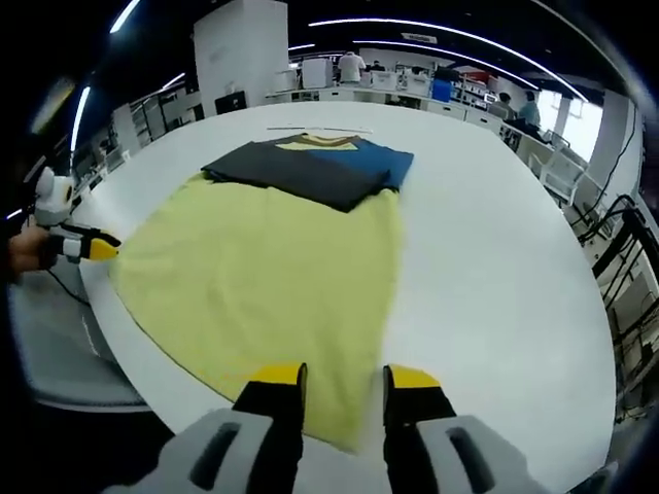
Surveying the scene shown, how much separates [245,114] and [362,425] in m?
1.11

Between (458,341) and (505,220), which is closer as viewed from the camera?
(458,341)

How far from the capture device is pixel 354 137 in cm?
36.3

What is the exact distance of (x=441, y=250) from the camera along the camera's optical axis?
0.18m

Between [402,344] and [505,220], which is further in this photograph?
[505,220]

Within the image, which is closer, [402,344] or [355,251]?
[402,344]

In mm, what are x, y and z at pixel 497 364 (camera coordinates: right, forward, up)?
(111, 110, -72)

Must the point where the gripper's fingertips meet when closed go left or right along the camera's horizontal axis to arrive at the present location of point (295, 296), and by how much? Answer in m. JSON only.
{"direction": "left", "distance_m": 0.042}

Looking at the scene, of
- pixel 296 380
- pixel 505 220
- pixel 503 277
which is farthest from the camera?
pixel 505 220

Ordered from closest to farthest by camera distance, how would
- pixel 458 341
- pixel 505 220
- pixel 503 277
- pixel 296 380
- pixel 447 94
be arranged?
1. pixel 296 380
2. pixel 458 341
3. pixel 503 277
4. pixel 505 220
5. pixel 447 94

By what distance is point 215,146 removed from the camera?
426 millimetres

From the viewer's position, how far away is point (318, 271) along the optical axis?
164 mm

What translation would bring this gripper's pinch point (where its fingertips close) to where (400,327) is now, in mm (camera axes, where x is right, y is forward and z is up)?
(29, 7, 12)

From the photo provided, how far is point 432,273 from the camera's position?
0.16 meters

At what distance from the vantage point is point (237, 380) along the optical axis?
0.365ft

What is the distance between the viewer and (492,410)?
0.295 feet

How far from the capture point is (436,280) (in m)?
0.16

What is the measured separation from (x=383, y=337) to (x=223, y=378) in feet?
0.35

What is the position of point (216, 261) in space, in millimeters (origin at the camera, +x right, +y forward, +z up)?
(-110, 173, 1)

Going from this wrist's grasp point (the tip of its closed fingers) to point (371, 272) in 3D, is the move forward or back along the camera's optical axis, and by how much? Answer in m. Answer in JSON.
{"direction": "forward", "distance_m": 0.035}

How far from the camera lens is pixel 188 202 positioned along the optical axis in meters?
0.24

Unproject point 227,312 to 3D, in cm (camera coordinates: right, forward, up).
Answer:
(-8.3, 14.2, -3.7)

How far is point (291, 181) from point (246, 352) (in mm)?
199

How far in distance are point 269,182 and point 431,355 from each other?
0.25 m

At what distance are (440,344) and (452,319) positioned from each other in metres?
0.02

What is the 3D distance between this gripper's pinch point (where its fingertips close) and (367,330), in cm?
1.5

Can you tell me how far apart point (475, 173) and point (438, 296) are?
0.886ft
